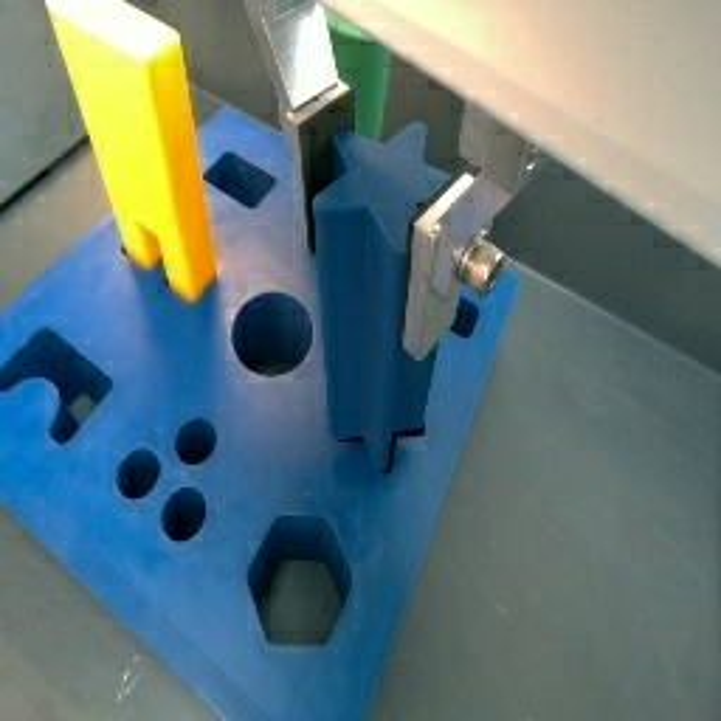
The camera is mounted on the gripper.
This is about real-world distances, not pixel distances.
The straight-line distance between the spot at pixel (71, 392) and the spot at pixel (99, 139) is 0.118 m.
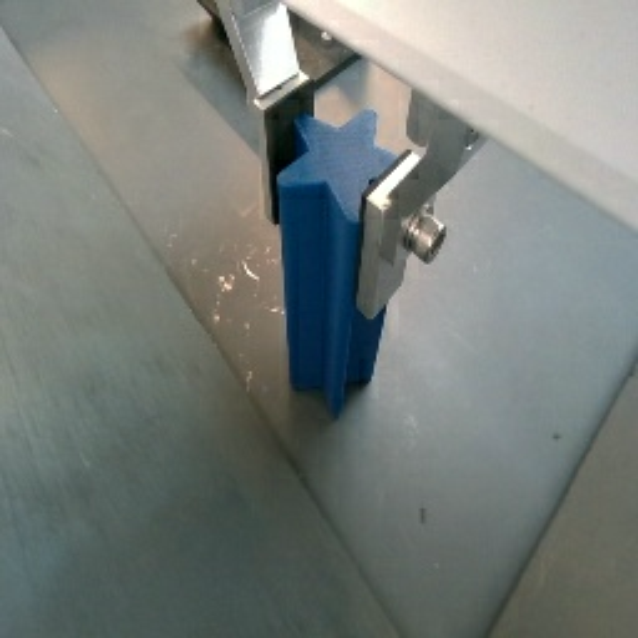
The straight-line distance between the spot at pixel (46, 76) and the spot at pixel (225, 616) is 0.342 m.
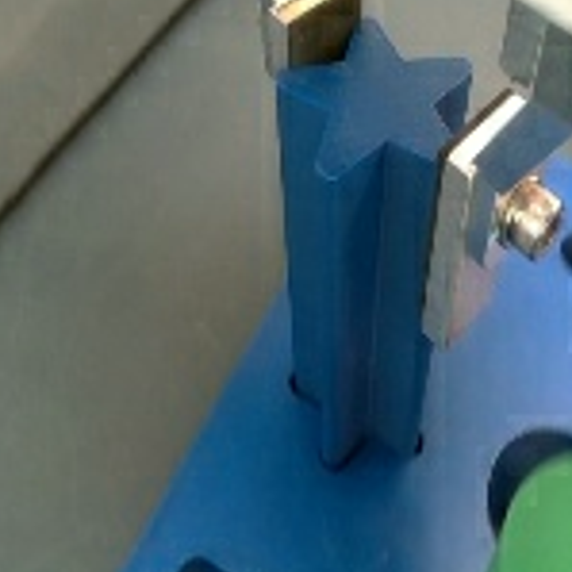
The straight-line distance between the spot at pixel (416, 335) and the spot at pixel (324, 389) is 0.028 m.
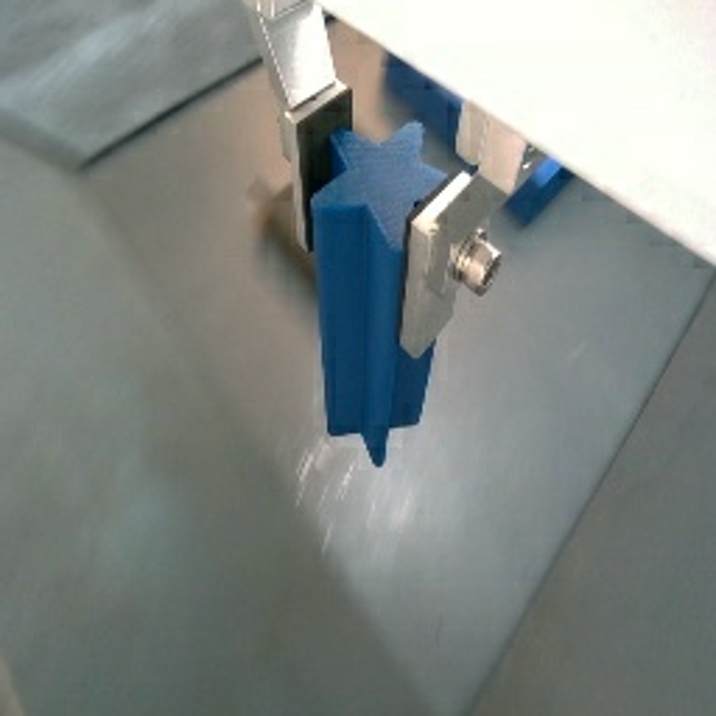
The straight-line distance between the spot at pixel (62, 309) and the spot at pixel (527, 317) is 0.408 m.
